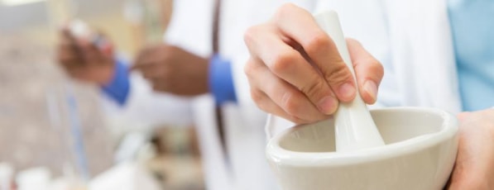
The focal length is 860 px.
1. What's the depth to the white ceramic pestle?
69.5cm
